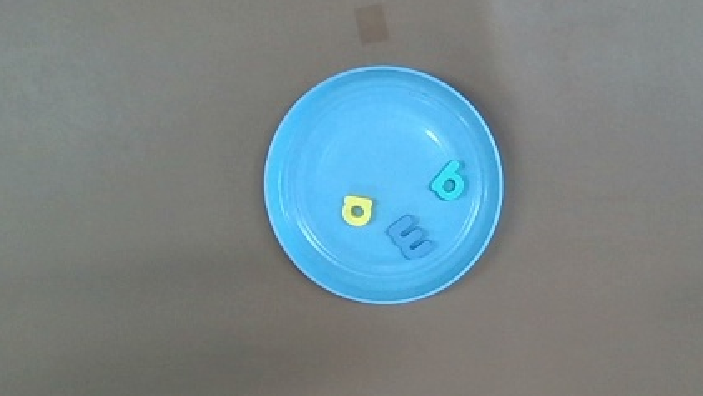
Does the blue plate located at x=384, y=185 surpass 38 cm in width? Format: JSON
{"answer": false}
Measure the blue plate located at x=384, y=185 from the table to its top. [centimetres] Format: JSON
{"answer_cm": 1.8}
